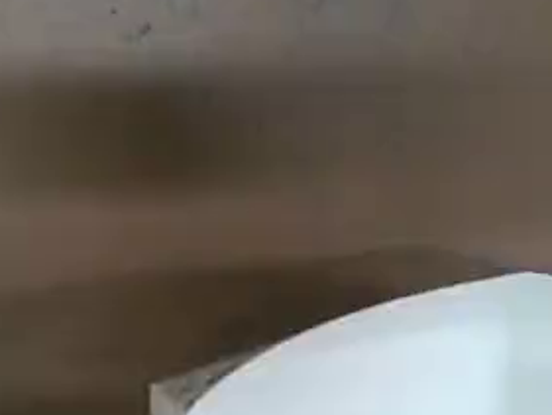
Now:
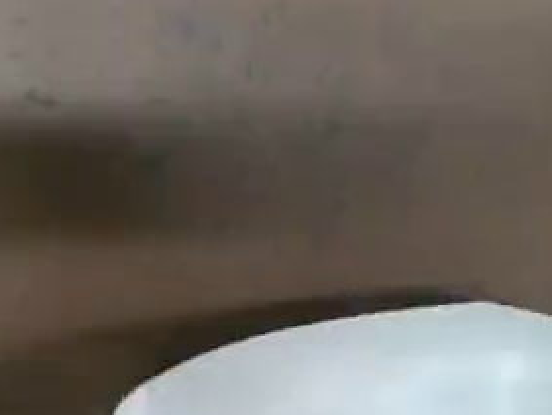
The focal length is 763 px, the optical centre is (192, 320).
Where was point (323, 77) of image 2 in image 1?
out of view
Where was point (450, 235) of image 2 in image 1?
[454, 104]
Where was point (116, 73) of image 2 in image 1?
out of view
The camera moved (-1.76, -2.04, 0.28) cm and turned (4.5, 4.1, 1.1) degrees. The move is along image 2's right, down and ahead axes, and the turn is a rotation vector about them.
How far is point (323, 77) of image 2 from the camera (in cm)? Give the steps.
In image 1: out of view, so can't triangulate
Depth by eye ~ 19.9 cm
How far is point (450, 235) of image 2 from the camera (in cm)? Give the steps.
In image 1: (454, 104)
Lens distortion: small
Without the rotation = (454, 104) rotated by (-4.5, -4.1, -1.1) degrees = (387, 167)
Shift in y = 167 - 235 = -68 px
Pixels from centre = 167 - 320 = -153 px
Depth = (focal length * move down - pixels from centre * move ahead) / shift = (763 * (-2.04) - (-153) * 0.28) / (-68) = (-1556.52 - (-42.84)) / (-68) = -1513.68 / (-68) = 22.3 cm
